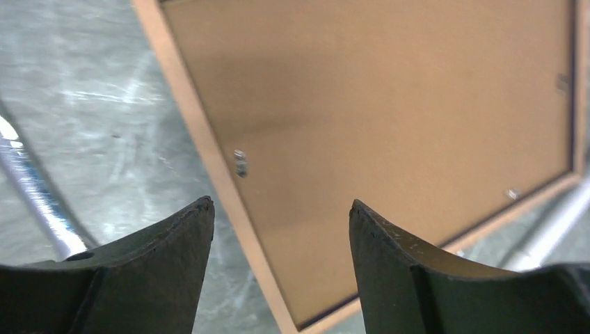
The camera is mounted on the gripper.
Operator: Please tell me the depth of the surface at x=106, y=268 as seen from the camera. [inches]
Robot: 2.5 in
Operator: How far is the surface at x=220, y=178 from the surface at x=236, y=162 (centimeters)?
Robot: 1.9 cm
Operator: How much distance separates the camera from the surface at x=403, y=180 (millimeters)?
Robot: 318 mm
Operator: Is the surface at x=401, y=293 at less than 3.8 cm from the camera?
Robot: Nope
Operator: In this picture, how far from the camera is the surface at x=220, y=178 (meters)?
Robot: 0.252 m
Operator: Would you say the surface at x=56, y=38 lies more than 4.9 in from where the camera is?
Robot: Yep
